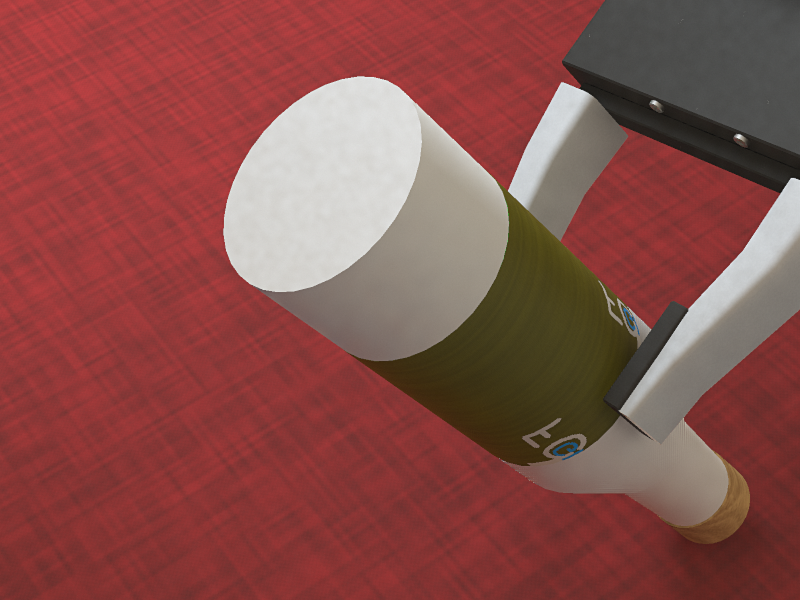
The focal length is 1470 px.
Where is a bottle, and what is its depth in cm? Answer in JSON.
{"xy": [459, 300], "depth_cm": 35.9}
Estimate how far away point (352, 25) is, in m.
0.715
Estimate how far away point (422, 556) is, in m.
0.523
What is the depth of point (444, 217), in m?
0.347
